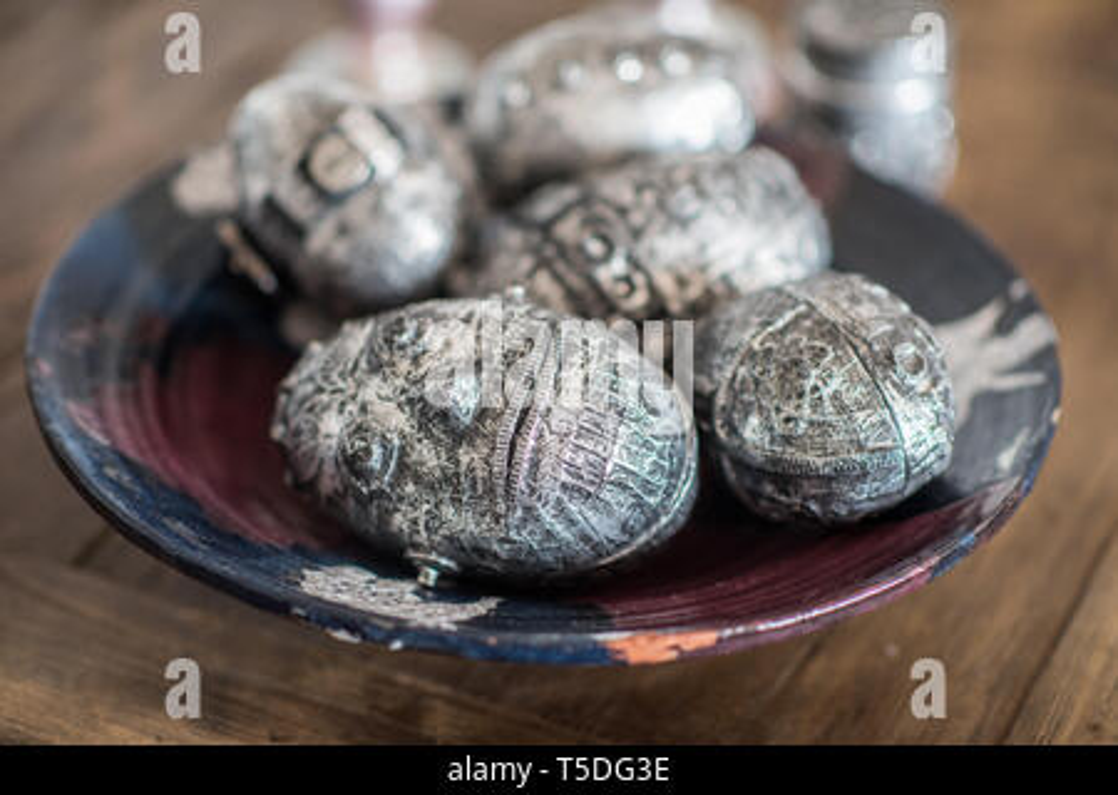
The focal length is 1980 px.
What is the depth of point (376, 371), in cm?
29.9
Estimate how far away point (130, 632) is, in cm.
31.8
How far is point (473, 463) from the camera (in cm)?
29.1
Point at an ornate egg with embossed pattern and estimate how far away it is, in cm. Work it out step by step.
Location: (488, 440)
Endpoints: (279, 406), (691, 470)
Size in pixels = sqrt((691 - 279)**2 + (470 - 406)**2) = 417 px
Physical size ~ 6.2 cm
Depth = focal length * physical size / size in pixels = 1980 * 6.2 / 417 = 29.4 cm
